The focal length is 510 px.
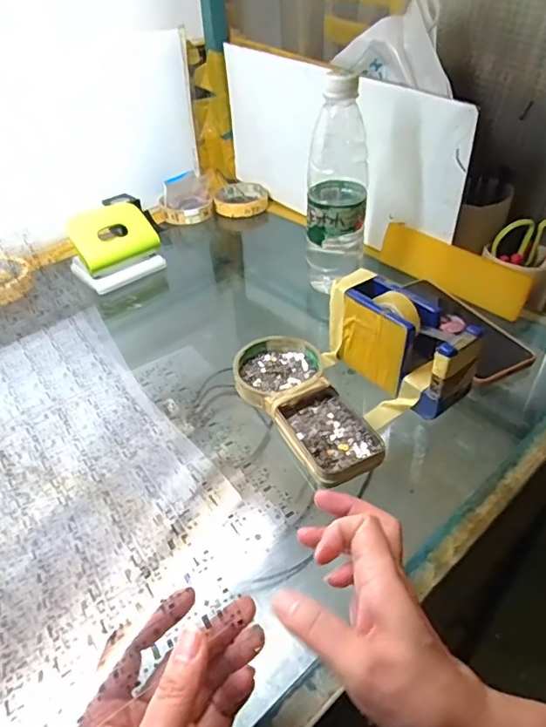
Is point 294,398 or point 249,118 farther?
point 249,118

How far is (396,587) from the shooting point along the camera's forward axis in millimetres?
260

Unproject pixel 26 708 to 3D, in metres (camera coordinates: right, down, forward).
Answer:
(-0.122, 0.170, 0.251)

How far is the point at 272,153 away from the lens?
78.9 cm

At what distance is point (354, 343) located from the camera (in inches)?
18.84

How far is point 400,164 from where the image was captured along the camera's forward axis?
597 millimetres

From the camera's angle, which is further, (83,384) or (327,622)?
(83,384)

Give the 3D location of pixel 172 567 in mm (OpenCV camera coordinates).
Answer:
(-57, 116, 289)

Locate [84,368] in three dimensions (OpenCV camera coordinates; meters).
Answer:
(-0.193, 0.005, 0.520)

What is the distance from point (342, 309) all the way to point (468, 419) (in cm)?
31.0

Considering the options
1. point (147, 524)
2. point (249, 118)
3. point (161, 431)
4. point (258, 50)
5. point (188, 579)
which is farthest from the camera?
point (249, 118)

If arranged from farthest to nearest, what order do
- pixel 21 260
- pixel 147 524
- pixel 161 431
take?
pixel 21 260 > pixel 161 431 > pixel 147 524

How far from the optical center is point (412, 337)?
42.5cm

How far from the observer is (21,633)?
29.4 centimetres

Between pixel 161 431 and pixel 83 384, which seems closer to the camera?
pixel 161 431

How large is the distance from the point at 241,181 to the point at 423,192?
37.1 centimetres

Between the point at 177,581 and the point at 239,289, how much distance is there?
2.584ft

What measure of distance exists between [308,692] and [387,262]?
506 mm

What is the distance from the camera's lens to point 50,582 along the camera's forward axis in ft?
1.046

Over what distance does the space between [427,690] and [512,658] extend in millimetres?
1069

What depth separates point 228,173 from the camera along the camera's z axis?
2.853ft

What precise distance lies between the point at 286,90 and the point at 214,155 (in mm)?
204

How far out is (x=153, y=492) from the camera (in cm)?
34.1
